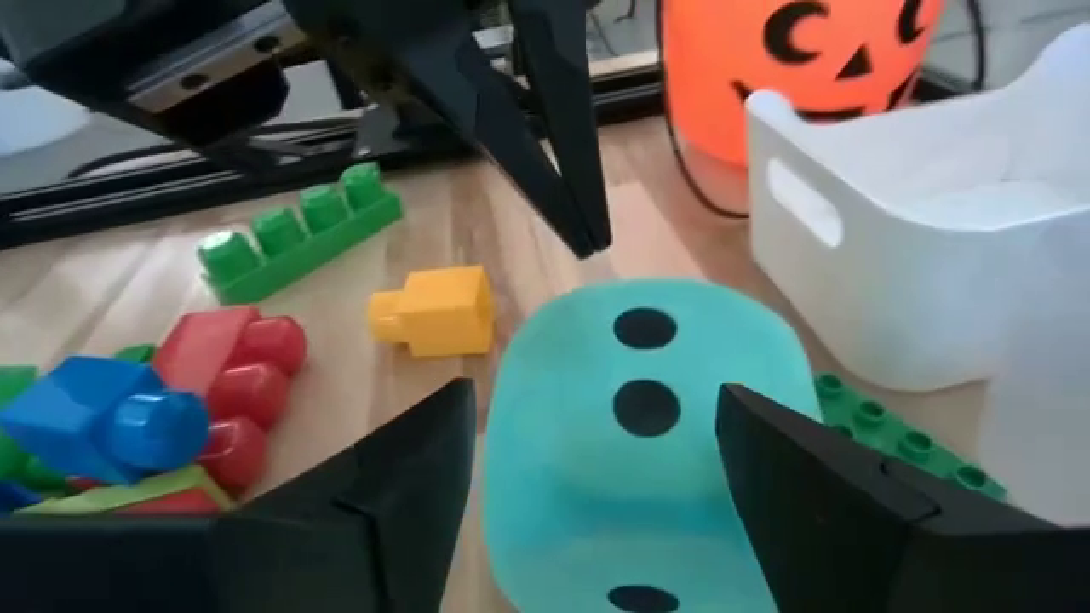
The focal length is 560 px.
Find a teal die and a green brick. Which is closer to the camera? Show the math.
Teal die: at (615, 533), depth ≈ 11.6 cm
Green brick: at (300, 239), depth ≈ 34.0 cm
Depths: 11.6 < 34.0
Closer: teal die
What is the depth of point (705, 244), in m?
0.31
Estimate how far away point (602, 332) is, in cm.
14.6
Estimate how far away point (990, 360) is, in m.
0.20
